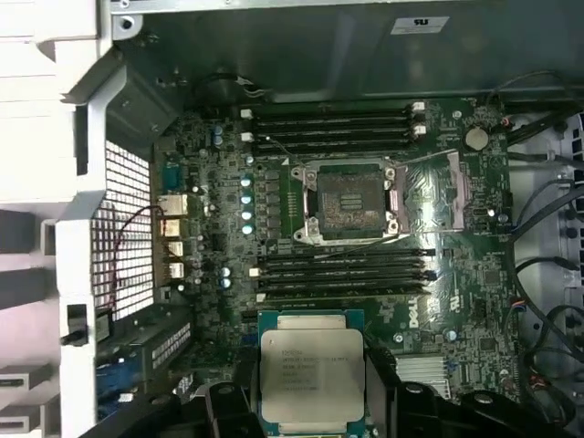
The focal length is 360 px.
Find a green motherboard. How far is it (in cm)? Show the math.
Position in the image: (370, 207)
Endpoints: (163, 259), (503, 248)
Size in the image = sqrt((503 - 163)^2 + (259 - 248)^2) = 340 px
True size: about 29.7 cm
Depth = focal length * true size / size in the image = 360 * 29.7 / 340 = 31.4 cm
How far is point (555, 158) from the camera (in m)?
0.333
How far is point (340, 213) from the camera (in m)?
0.318
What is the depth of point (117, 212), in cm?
22.7
